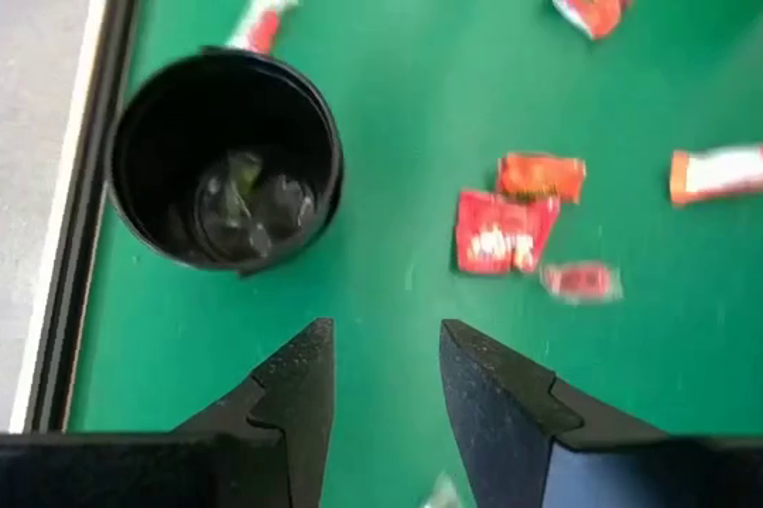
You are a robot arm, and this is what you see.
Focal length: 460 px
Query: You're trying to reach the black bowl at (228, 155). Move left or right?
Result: left
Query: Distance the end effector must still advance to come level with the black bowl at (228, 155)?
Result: about 0.296 metres
